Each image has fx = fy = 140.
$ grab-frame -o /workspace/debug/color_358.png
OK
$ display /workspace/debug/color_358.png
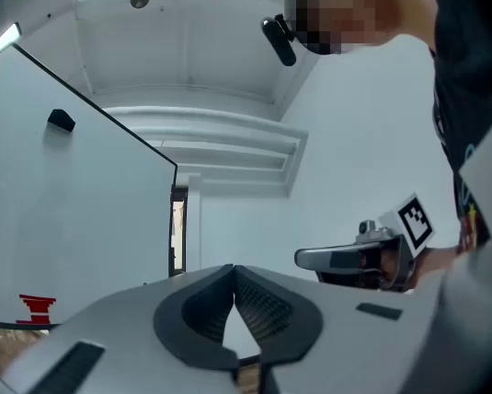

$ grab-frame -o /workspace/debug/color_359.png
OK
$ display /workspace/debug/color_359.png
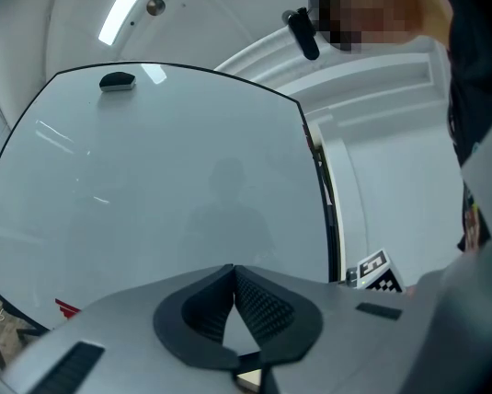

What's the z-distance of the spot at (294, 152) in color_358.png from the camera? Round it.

1.4 m

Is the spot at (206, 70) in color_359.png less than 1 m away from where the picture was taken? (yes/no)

yes

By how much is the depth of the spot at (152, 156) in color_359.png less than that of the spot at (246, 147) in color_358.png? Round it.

1.1 m

